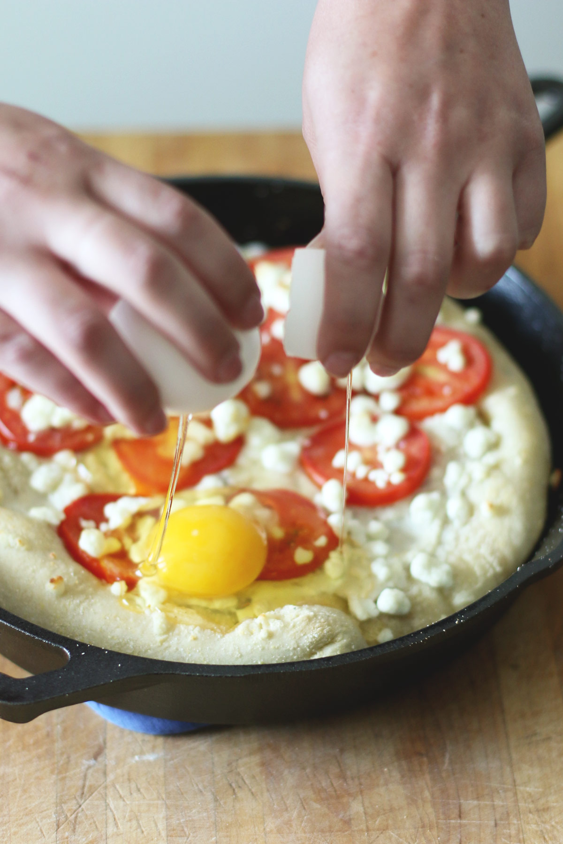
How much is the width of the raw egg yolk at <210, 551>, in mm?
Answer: I'd say 42 millimetres.
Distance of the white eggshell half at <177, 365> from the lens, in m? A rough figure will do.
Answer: The depth is 0.37 metres.
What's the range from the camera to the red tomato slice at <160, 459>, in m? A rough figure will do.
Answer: Approximately 0.53 metres.
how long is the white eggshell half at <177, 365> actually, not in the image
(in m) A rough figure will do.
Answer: Somewhere around 0.04 metres.
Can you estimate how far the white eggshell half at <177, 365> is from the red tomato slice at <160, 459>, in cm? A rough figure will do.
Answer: About 17 centimetres.
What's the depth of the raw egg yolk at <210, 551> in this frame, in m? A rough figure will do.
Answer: It's 0.48 metres away.
